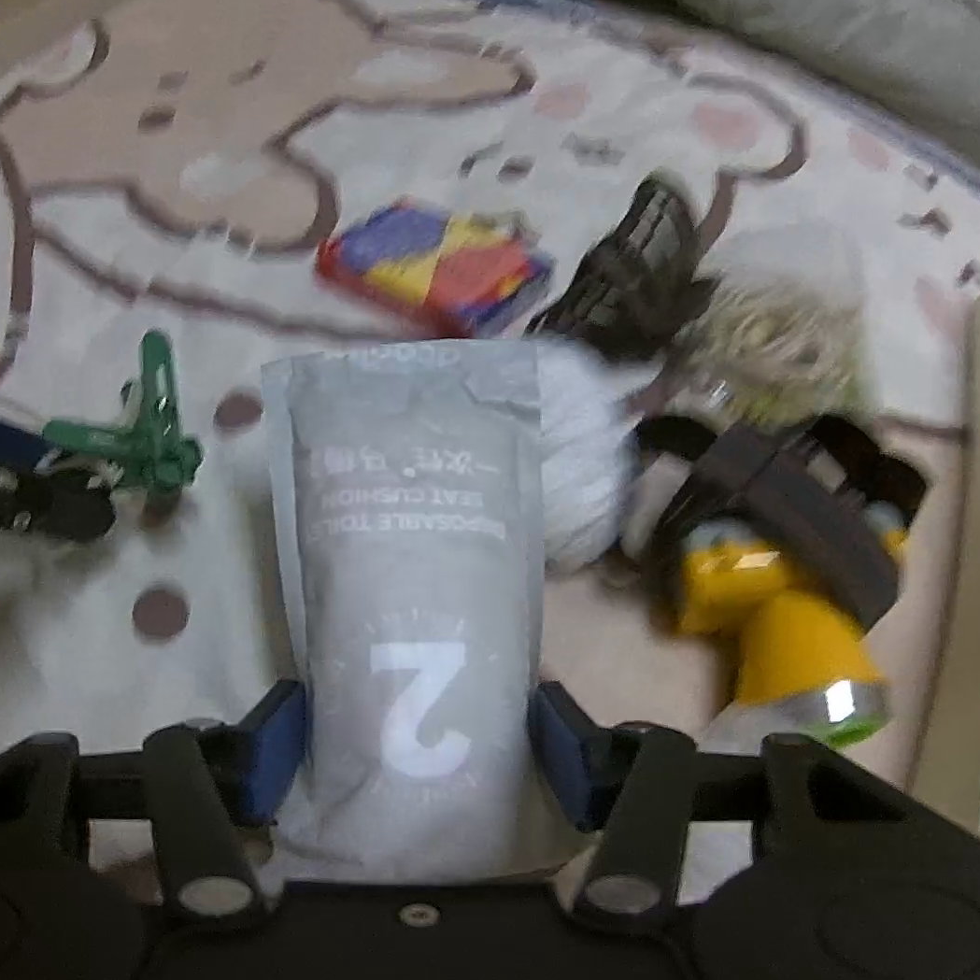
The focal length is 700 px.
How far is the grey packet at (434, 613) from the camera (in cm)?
14.4
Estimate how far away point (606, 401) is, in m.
0.221
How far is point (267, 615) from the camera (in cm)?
21.3
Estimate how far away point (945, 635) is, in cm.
20.8
